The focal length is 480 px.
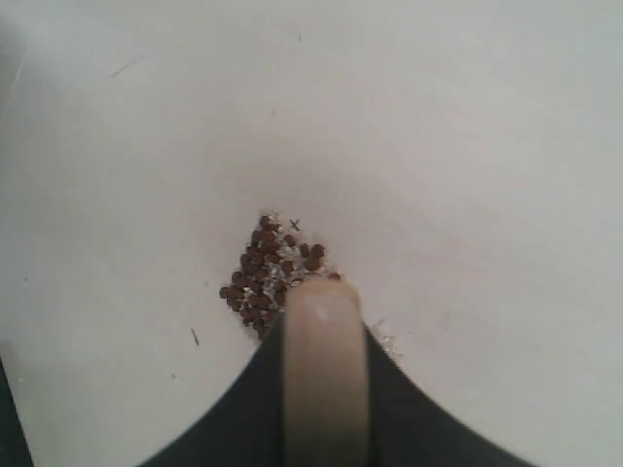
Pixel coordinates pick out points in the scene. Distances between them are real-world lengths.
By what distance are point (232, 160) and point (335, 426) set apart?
273mm

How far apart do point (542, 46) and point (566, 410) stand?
5.64 inches

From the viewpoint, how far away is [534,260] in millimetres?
185

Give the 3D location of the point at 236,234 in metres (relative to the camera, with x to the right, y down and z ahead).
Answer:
(-0.048, 0.012, 0.308)

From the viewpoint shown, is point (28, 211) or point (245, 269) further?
point (28, 211)

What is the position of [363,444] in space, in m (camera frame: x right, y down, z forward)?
(0.007, 0.031, 0.066)

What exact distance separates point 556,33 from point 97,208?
15.81 inches

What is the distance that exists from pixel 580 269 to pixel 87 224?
16.73 inches

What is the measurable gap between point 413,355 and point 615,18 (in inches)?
6.16

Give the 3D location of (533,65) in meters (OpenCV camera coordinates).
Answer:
(0.094, -0.063, 0.204)

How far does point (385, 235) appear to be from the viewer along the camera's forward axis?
0.234 metres

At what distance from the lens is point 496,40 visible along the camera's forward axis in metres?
0.218

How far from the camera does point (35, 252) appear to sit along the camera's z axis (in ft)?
1.765

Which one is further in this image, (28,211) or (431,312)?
(28,211)

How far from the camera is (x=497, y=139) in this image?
0.207m

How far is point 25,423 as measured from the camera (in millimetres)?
464

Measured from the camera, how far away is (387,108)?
25.1cm

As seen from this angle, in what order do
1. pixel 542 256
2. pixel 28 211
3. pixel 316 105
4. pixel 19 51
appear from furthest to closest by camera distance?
pixel 19 51 → pixel 28 211 → pixel 316 105 → pixel 542 256

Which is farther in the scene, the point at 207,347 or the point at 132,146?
the point at 132,146

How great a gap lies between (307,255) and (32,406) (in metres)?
0.366

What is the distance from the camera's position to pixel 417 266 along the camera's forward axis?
8.63 inches

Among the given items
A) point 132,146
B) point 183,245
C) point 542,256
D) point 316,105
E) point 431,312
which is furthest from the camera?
point 132,146

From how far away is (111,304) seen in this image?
39.8 cm
